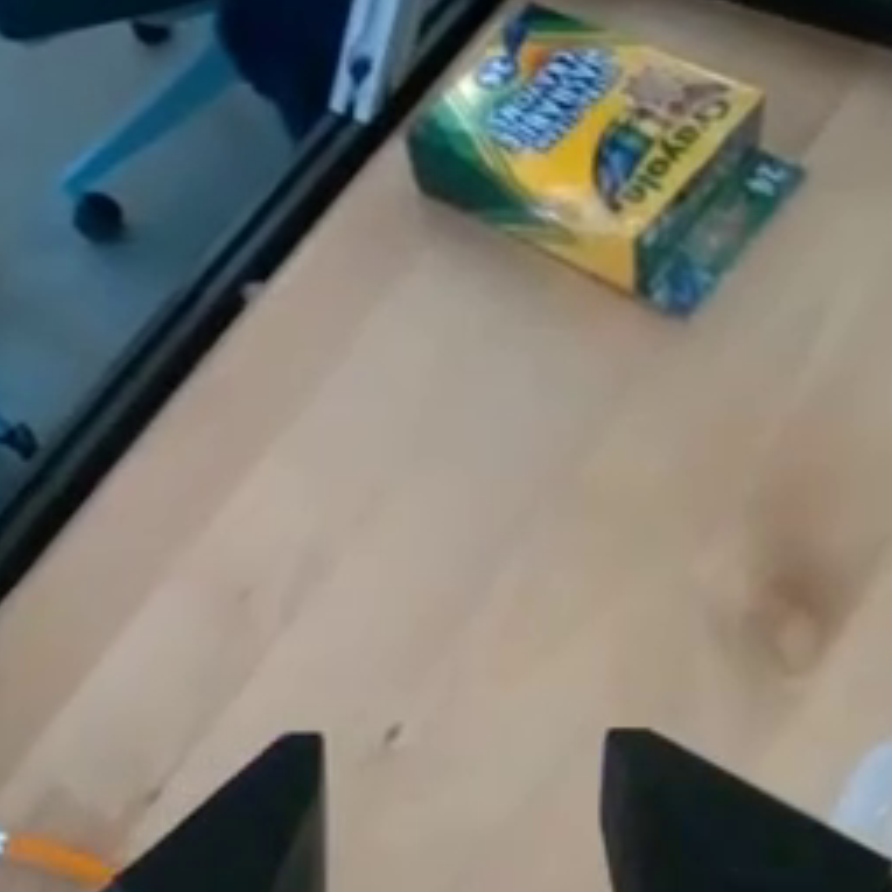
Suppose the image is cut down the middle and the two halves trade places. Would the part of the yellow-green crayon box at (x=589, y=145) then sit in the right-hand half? no
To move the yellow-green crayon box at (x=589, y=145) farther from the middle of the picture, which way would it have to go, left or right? right
